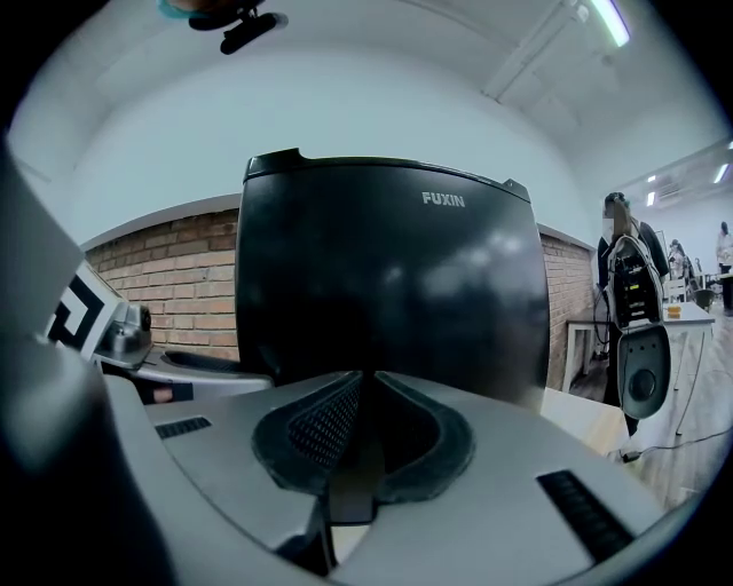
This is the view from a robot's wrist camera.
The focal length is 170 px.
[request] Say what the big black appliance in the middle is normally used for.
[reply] Keeping food and drinks cold
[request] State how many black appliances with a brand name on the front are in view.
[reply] There is one.
[request] Range to pixel [223, 250]? (in mm)
[reply] 548
[request] Seen from the camera, which is farther off, the fridge door at pixel [388, 286] or pixel [215, 221]?
[reply] pixel [215, 221]
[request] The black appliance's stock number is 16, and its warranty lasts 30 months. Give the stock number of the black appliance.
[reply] 16
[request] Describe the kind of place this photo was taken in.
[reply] An indoor workspace
